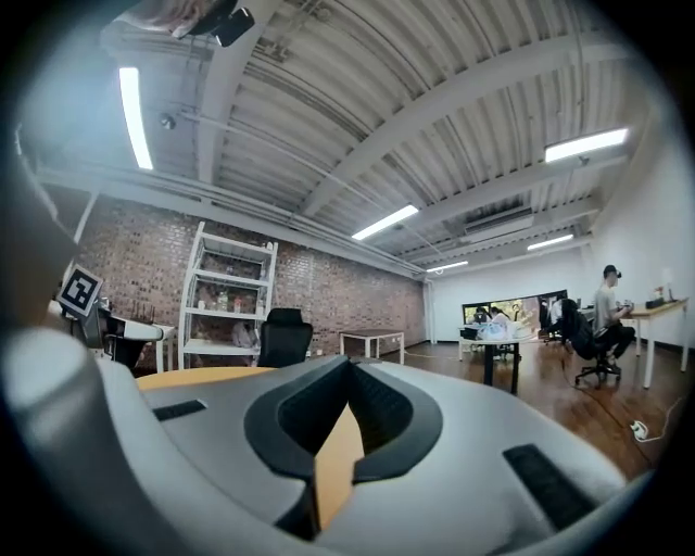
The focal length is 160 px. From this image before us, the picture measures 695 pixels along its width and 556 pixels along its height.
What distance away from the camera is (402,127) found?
1.12 metres

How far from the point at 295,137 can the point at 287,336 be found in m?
2.02

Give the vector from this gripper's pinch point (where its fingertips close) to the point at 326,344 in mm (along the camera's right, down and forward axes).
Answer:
(-402, 1197, 2747)

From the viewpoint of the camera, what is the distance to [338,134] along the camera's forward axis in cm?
142.1

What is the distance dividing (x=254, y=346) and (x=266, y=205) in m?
1.80

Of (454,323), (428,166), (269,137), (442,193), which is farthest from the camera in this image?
(454,323)

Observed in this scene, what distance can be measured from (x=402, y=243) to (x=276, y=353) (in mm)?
3681

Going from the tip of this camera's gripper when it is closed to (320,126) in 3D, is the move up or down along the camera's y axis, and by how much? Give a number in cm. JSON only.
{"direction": "up", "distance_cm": 158.4}

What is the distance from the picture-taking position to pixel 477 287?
4.18 meters

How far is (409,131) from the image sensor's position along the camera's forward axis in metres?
1.12

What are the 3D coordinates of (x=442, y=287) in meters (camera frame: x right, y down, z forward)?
(3.092, 0.365, 5.003)

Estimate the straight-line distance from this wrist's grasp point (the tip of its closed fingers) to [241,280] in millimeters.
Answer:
1888

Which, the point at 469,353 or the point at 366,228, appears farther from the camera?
the point at 469,353

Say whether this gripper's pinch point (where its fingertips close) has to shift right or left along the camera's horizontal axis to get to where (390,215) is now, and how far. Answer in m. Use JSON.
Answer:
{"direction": "right", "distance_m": 0.526}

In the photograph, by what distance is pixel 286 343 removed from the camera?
4.124 feet

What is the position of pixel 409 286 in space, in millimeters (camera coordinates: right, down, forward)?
(1982, 323, 5146)

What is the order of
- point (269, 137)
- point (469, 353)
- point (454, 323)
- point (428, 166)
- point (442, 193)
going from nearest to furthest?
point (269, 137) → point (428, 166) → point (442, 193) → point (469, 353) → point (454, 323)

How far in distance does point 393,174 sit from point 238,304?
2.49 meters

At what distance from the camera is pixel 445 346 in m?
4.14

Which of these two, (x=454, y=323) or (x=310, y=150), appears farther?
(x=454, y=323)

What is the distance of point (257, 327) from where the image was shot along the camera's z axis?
6.911ft

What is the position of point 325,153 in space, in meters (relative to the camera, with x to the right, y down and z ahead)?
(-0.278, -1.447, 1.672)

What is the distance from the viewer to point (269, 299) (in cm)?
180.0

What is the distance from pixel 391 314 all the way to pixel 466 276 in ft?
8.88

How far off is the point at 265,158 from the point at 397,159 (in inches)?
63.52

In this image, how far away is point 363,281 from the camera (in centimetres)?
377.3
